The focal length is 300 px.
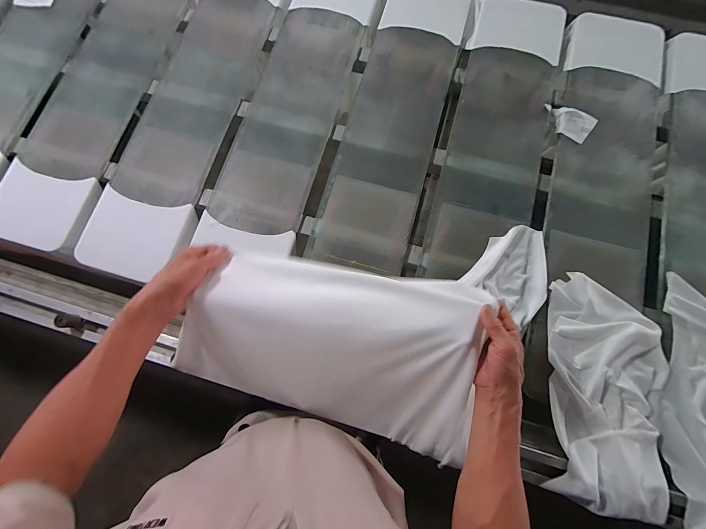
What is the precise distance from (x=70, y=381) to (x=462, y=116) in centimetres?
79.7

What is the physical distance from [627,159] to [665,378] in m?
0.437

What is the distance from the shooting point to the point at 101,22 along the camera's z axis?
0.755 m

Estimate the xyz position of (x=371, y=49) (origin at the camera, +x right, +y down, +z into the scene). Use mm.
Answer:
(45, -510, 719)

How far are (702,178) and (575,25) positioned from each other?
45.7 cm

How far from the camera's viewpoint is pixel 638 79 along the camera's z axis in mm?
673

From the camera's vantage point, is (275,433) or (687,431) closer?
(275,433)

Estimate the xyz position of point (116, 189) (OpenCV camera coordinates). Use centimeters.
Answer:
(-50.8, -16.0, 65.0)

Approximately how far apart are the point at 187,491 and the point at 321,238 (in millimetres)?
445

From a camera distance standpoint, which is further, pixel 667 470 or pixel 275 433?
pixel 667 470

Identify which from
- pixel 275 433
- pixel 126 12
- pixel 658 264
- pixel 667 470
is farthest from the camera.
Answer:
pixel 126 12

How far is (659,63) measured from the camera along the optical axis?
2.269 feet

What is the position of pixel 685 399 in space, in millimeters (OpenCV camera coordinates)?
(583, 238, 531)

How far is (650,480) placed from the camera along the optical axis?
0.484 m

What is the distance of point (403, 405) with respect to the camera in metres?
0.477

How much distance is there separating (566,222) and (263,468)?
2.196 ft

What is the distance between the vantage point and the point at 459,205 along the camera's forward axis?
24.62 inches

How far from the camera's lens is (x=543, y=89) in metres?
0.679

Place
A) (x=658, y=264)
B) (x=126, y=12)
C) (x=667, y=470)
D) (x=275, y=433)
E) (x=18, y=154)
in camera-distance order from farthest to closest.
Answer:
(x=126, y=12) > (x=18, y=154) > (x=658, y=264) > (x=667, y=470) > (x=275, y=433)

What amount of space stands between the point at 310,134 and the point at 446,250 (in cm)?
38.6

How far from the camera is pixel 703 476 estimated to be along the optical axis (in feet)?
1.597

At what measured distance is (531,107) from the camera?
0.670 metres
